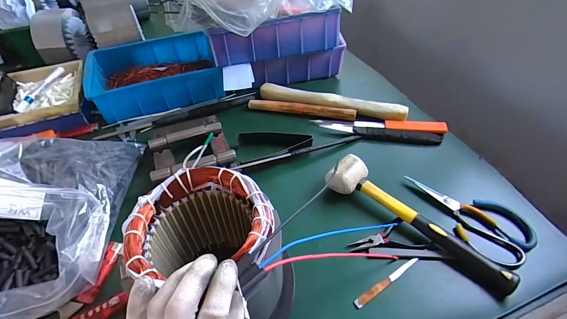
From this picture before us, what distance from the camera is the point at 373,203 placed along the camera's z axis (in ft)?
1.583

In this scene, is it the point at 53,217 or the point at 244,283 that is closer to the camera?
the point at 244,283

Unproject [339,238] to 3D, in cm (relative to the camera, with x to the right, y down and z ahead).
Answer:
(8.3, 11.9, 43.9)

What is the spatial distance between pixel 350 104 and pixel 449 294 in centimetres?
39.5

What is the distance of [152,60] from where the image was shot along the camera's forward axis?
77.6 cm

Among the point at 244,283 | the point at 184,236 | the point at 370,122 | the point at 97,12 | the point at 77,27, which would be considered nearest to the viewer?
the point at 244,283

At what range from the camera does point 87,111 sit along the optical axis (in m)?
0.668

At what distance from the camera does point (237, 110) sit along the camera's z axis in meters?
0.677

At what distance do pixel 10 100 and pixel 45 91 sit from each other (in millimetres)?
72

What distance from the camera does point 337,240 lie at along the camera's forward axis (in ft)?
1.439

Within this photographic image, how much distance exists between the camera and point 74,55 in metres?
0.771

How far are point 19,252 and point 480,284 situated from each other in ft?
2.140

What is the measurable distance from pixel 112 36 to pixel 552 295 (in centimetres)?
99.1

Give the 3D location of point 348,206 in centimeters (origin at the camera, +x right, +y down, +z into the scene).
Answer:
(10.9, 8.0, 49.3)

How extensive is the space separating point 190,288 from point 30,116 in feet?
2.049

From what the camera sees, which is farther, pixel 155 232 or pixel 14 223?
pixel 14 223

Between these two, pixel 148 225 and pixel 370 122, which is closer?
pixel 148 225

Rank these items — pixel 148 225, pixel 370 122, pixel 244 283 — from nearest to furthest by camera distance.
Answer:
pixel 244 283, pixel 148 225, pixel 370 122

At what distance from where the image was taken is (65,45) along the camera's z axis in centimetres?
75.9

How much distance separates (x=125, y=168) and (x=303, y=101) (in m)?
0.379

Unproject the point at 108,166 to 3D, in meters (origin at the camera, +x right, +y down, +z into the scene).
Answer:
(-0.298, 0.011, 0.497)

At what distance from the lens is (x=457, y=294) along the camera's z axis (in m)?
0.393

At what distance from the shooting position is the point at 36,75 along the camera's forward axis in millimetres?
706
